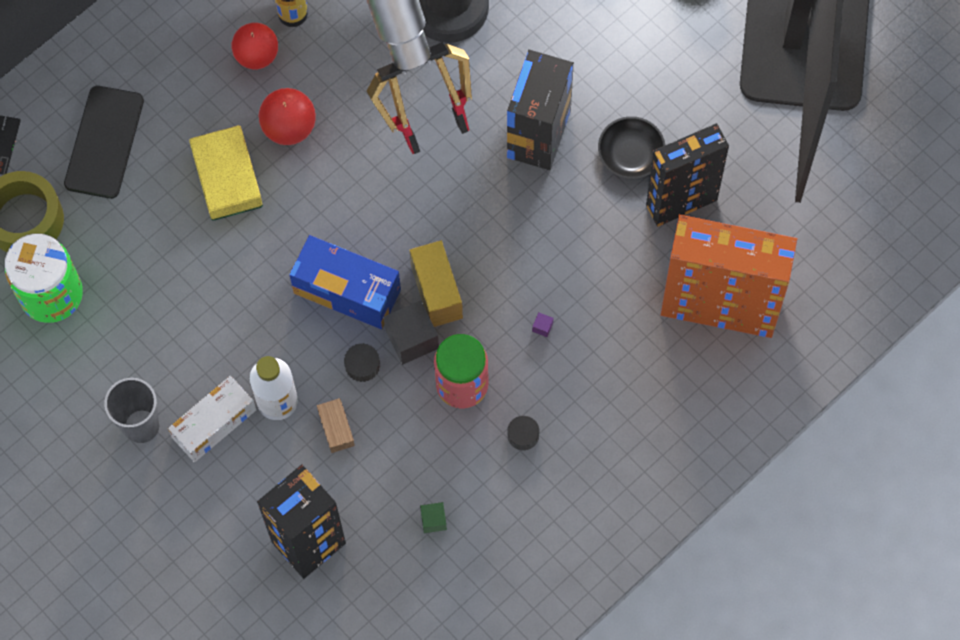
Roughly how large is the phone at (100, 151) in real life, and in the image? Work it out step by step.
Physical span ≈ 15.9 cm
Opposite edges: (89, 194), (118, 89)
Span in the image = sqrt((118 - 89)^2 + (194 - 89)^2) = 109 px
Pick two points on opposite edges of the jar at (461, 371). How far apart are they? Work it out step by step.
Physical span ≈ 6.7 cm
Opposite edges: (435, 371), (487, 371)
Span in the image = 487 - 435 = 52 px
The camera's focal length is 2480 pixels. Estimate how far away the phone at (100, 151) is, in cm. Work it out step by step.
Distance from the camera = focal length * physical span / span in the image = 2480 * 15.9 / 109 = 361.8 cm
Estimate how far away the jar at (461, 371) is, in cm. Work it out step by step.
Distance from the camera = focal length * physical span / span in the image = 2480 * 6.7 / 52 = 319.5 cm
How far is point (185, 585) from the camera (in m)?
3.233
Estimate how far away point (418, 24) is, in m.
3.013
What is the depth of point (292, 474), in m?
3.066
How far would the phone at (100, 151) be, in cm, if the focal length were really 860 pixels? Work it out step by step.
Distance from the camera = focal length * physical span / span in the image = 860 * 15.9 / 109 = 125.4 cm
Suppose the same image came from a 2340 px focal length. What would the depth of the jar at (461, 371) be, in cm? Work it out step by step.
Distance from the camera = focal length * physical span / span in the image = 2340 * 6.7 / 52 = 301.5 cm
